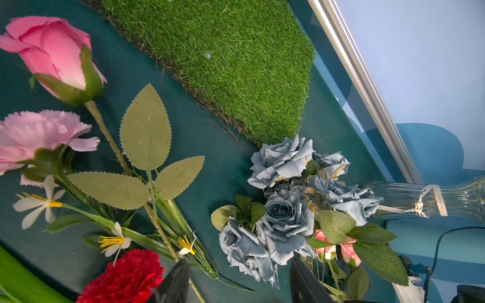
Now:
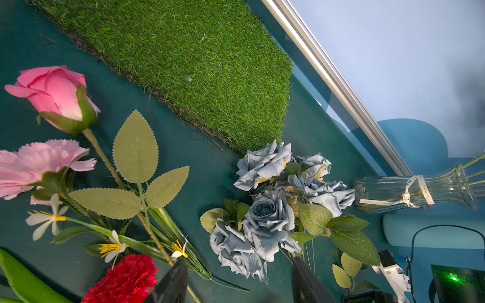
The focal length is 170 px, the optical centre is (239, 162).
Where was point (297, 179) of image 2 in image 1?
[318, 181]
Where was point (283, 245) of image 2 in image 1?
[296, 250]
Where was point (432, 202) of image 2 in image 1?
[445, 214]
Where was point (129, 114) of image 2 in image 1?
[141, 88]
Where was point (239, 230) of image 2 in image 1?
[252, 231]
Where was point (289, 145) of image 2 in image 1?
[310, 141]
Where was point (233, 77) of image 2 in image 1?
[253, 59]
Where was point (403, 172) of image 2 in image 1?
[413, 179]
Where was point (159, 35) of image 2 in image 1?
[176, 0]
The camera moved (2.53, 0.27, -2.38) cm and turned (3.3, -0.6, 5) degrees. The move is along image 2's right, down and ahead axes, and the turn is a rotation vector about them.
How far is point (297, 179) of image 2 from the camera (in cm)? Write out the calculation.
Match in image 1: (318, 181)
Lens distortion: small
Without the rotation = (318, 181) rotated by (-3.3, 0.6, -5) degrees = (323, 184)
Shift in x = 323 - 297 = 26 px
Pixels from centre = 323 - 239 = 84 px
Depth = (focal length × move right - pixels from centre × move ahead) / shift = (170 × 2.53 - 84 × (-2.38)) / 26 = (430.1 - (-199.92)) / 26 = 630.02 / 26 = 24.2 cm
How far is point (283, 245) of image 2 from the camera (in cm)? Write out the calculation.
Match in image 1: (296, 250)
Lens distortion: small, but non-square pixels can throw off triangulation
Estimated depth ≈ 23.8 cm
